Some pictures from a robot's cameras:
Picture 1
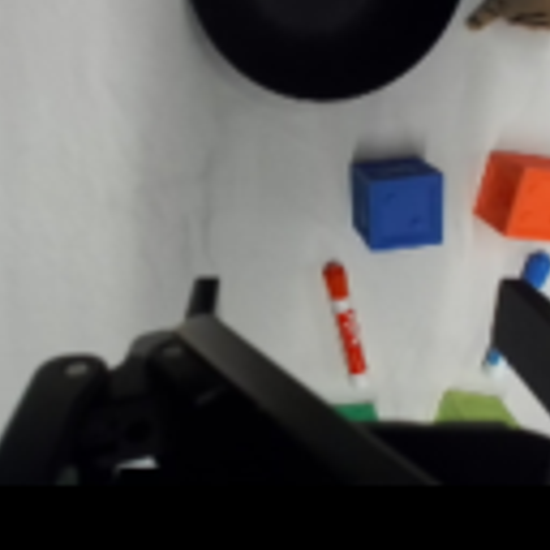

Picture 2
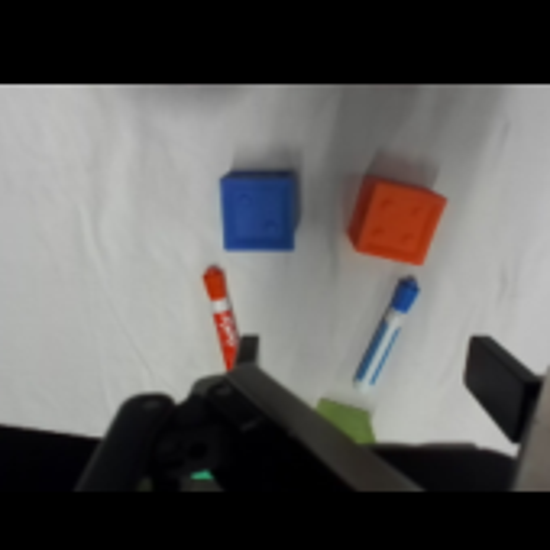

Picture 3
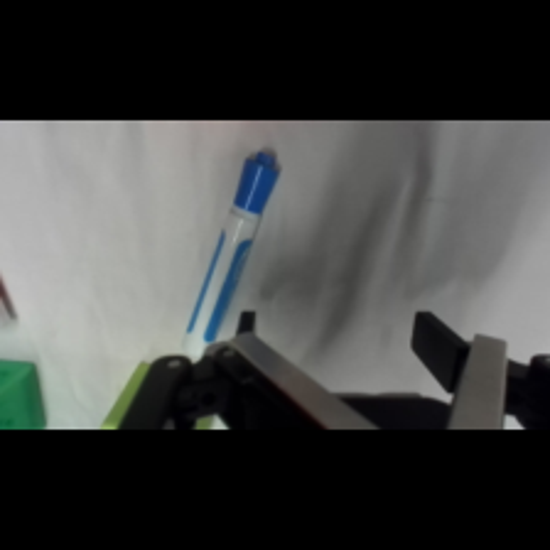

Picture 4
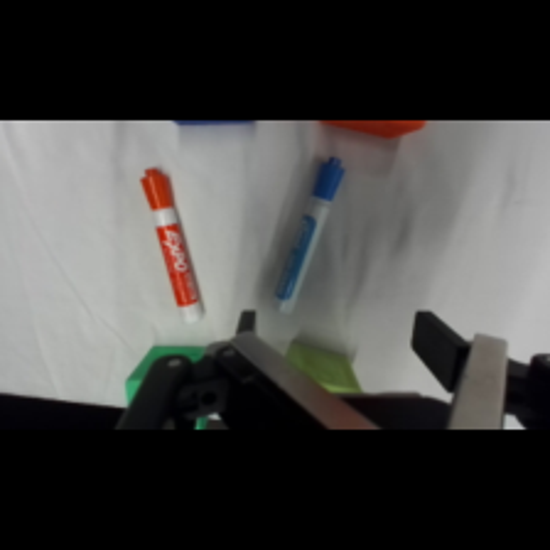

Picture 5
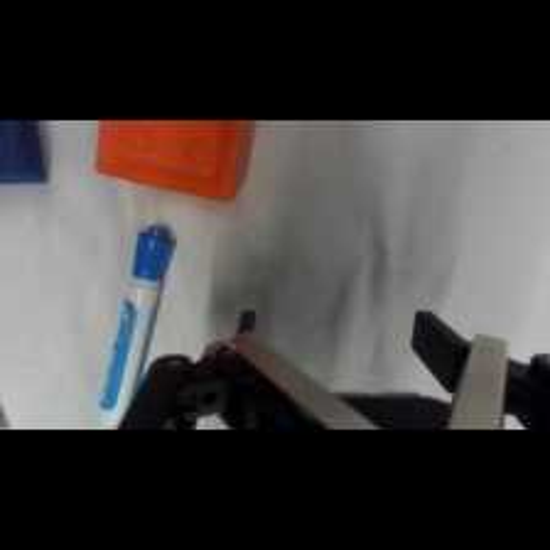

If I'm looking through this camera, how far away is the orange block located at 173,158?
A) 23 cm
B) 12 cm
B
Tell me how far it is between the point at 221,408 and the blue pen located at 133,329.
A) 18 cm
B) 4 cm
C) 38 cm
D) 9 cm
D
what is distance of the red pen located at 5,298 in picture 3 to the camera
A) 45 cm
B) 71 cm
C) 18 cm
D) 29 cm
C
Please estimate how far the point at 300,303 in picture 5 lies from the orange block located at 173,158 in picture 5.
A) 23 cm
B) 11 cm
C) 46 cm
B
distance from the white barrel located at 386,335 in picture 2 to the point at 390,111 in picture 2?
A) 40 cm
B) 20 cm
B
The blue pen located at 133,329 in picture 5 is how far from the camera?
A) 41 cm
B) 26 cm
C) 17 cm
C
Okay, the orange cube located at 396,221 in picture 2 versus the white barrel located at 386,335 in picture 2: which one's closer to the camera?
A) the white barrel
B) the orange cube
B
